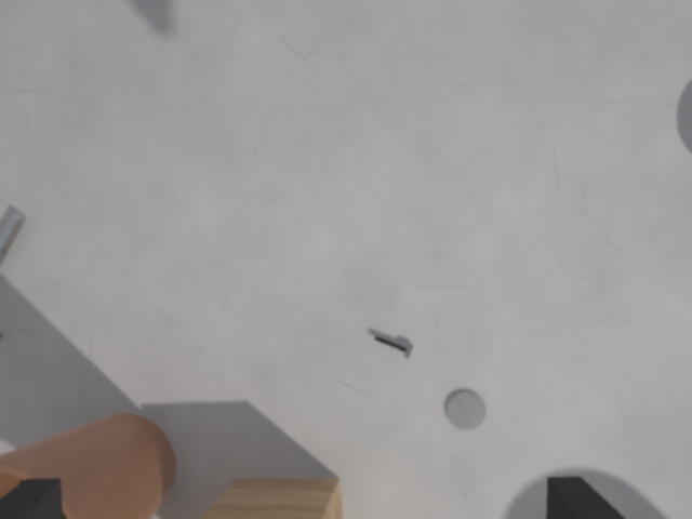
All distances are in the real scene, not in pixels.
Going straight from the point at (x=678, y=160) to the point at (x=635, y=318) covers 7.6 cm.
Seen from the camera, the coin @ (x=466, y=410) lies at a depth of 32.7 cm.
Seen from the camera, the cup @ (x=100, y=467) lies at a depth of 28.8 cm.
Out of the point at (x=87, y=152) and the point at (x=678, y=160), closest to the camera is the point at (x=678, y=160).
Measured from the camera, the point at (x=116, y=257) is 35.5 cm away.
